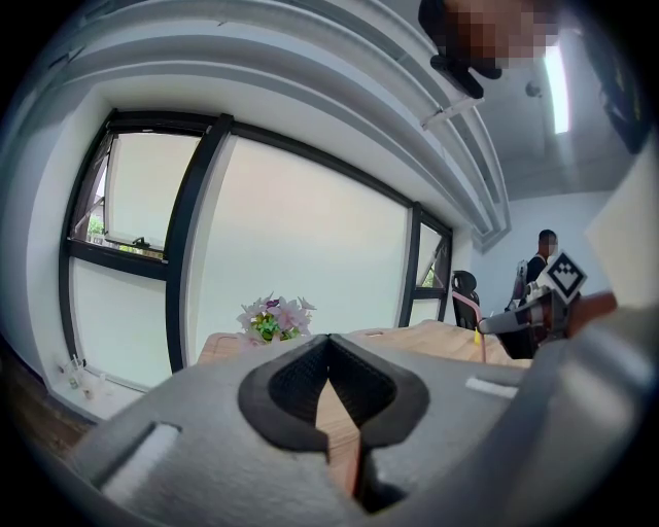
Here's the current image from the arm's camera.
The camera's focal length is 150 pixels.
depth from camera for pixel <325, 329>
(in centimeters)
Depth: 101.6 cm.
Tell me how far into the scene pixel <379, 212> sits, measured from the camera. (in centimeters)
Approximately 122.6 cm.
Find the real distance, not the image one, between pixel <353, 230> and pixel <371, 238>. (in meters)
It's about 0.176 m.
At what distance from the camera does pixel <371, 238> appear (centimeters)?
118.3 cm from the camera.
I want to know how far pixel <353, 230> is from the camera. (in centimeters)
Around 110.4 cm.
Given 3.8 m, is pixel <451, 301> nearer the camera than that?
Yes
